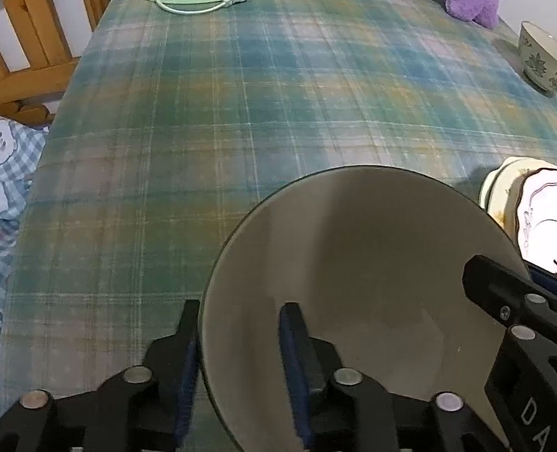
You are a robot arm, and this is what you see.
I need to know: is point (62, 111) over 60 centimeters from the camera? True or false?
false

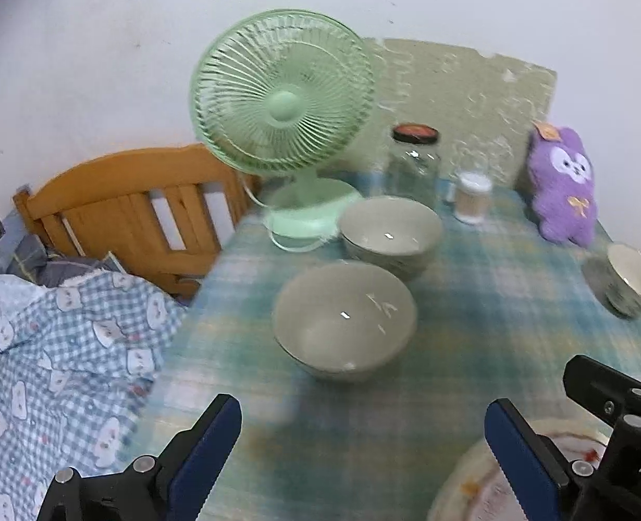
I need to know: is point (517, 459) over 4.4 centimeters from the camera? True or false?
true

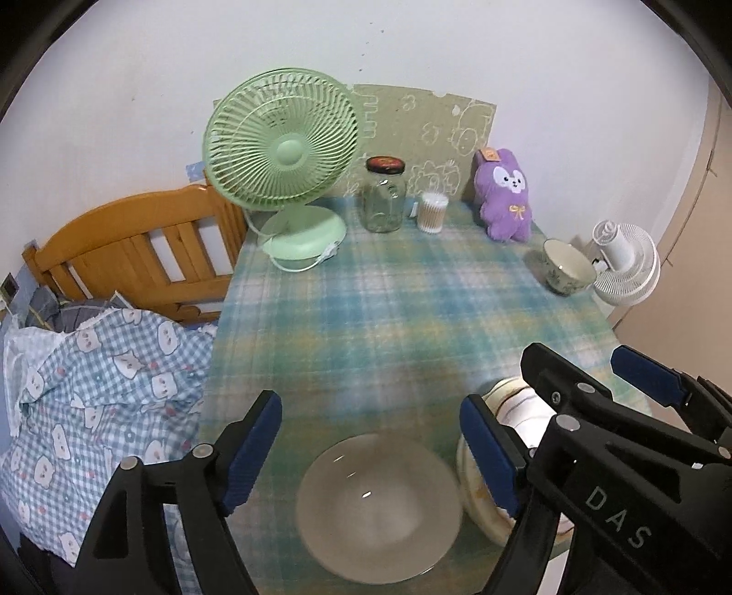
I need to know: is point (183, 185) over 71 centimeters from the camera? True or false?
false

